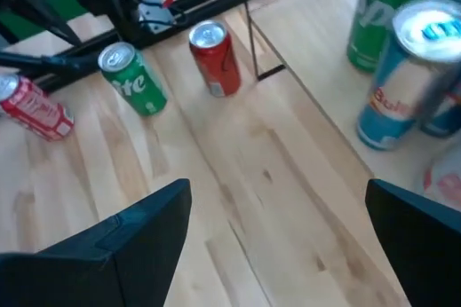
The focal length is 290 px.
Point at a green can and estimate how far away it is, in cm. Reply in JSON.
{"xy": [127, 71], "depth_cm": 41.5}
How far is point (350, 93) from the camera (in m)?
0.32
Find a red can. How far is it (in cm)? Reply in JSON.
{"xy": [210, 36], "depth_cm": 41.7}
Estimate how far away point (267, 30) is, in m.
0.38
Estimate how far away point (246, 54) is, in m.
0.56
